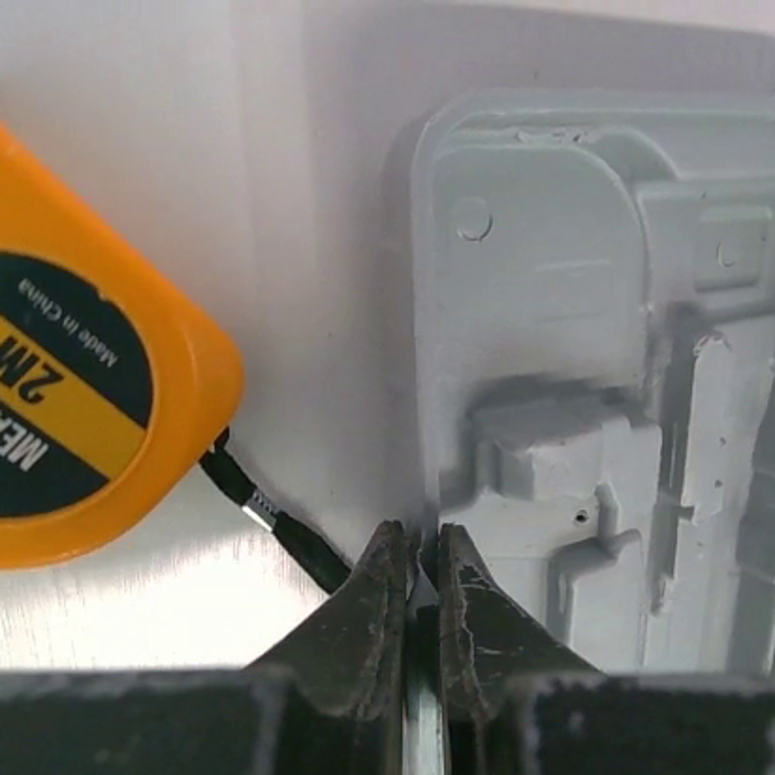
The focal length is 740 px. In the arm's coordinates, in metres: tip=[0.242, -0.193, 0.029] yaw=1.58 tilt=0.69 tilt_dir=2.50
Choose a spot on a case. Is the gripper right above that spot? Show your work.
Case: pixel (651, 273)
Where the gripper would land: (420, 540)
Error right in the image ≈ 0.066 m
Error up in the image ≈ 0.049 m
Image right, in the arm's axes = (cos(yaw), sin(yaw)) = (cos(1.58), sin(1.58)) = (-0.009, 1.000)
Image up, in the arm's axes = (-sin(yaw), cos(yaw)) = (-1.000, -0.009)
Move = error right × image right + error up × image up = 0.066 × (-0.009, 1.000) + 0.049 × (-1.000, -0.009) = (-0.050, 0.066) m
New position = tip + move = (0.242, -0.193) + (-0.050, 0.066) = (0.192, -0.127) m
Length of the move = √((-0.050)² + 0.066²) = 0.083 m
Lined up (within 0.02 m)? 0.083 ≥ 0.02, so no
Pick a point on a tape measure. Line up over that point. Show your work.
Tape measure: pixel (25, 386)
Where the gripper would land: (420, 540)
Error right in the image ≈ -0.066 m
Error up in the image ≈ 0.042 m
Image right, in the arm's axes = (cos(yaw), sin(yaw)) = (cos(1.58), sin(1.58)) = (-0.009, 1.000)
Image up, in the arm's axes = (-sin(yaw), cos(yaw)) = (-1.000, -0.009)
Move = error right × image right + error up × image up = -0.066 × (-0.009, 1.000) + 0.042 × (-1.000, -0.009) = (-0.041, -0.066) m
New position = tip + move = (0.242, -0.193) + (-0.041, -0.066) = (0.201, -0.259) m
Length of the move = √((-0.041)² + (-0.066)²) = 0.078 m
Lined up to begin with (within 0.02 m)? 0.078 ≥ 0.02, so no
